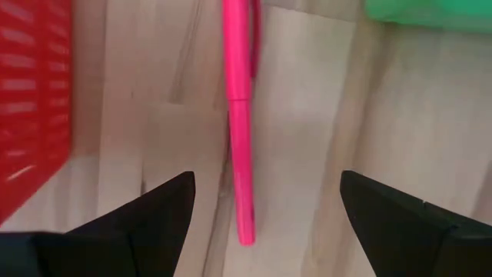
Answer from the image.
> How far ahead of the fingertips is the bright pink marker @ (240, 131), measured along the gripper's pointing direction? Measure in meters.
0.014 meters
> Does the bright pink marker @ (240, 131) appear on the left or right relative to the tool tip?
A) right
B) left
B)
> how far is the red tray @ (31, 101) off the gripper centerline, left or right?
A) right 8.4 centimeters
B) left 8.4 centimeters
B)
